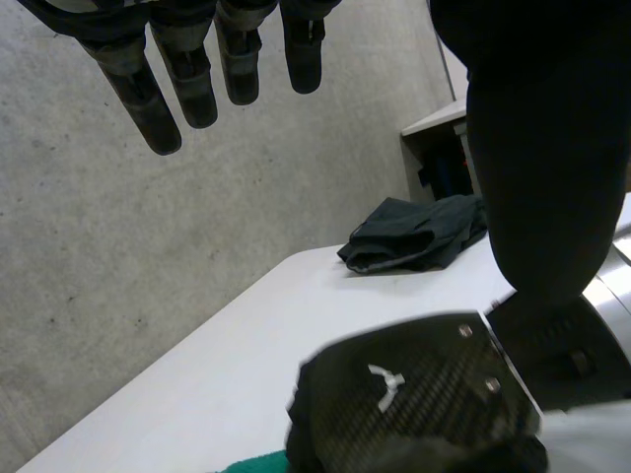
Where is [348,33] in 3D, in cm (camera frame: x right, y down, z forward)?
(12.4, -80.1, 149.4)

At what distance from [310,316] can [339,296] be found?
6.4 cm

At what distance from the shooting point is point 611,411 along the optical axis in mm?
285

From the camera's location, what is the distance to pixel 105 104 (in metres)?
0.682

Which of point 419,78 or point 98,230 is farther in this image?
point 419,78

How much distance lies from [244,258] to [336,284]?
28.3cm

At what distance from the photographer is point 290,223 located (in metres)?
1.046

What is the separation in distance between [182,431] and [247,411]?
3.30 inches

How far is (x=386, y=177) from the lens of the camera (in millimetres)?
1575

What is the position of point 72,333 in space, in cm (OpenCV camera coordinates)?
(-37.4, 14.4, 58.8)

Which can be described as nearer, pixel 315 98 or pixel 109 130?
pixel 109 130

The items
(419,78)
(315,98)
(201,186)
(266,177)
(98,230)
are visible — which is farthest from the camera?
(419,78)

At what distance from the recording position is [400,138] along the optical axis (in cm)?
176.4

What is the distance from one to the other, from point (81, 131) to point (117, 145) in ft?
0.202

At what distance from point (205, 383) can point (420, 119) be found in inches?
71.66

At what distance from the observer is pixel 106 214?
65.6 cm

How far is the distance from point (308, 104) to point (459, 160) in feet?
3.492

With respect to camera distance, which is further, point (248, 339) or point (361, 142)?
point (361, 142)

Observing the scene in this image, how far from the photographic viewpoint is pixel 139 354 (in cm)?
66.5

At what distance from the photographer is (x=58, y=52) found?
633 mm

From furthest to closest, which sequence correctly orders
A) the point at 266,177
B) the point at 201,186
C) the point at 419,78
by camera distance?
the point at 419,78, the point at 266,177, the point at 201,186

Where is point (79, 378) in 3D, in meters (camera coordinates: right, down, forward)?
(-0.362, 0.213, 0.586)

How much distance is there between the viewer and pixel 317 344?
0.518 metres
